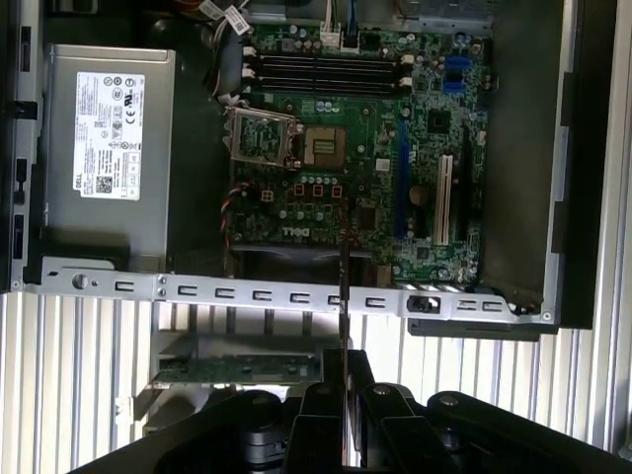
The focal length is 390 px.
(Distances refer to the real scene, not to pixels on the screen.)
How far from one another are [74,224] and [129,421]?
145 millimetres

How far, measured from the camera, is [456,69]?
37.6 cm

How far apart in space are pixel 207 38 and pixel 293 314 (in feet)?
0.95

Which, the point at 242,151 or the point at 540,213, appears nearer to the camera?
the point at 540,213

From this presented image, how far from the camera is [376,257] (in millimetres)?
386

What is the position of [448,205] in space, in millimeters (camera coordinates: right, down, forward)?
(128, -34, 377)

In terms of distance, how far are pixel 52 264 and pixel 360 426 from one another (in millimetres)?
210

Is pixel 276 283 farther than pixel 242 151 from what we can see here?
No

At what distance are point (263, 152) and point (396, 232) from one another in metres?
0.15

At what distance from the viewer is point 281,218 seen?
0.38m

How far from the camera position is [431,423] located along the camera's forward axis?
10.4cm

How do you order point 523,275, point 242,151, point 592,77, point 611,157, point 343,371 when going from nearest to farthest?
point 343,371
point 592,77
point 523,275
point 242,151
point 611,157

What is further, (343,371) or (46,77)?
(46,77)

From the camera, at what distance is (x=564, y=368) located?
402 millimetres

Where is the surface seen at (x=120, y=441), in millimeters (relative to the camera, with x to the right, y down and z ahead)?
(-205, 211, 405)

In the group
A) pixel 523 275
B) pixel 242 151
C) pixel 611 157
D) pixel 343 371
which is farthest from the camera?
pixel 611 157

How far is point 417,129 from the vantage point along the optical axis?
0.38 metres

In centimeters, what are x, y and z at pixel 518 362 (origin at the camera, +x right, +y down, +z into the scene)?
(21.0, 12.6, 40.1)

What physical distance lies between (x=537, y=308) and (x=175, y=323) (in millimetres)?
326

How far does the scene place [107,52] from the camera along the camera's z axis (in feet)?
0.79

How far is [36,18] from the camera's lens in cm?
23.1

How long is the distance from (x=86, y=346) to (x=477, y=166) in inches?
17.12

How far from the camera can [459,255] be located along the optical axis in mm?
384
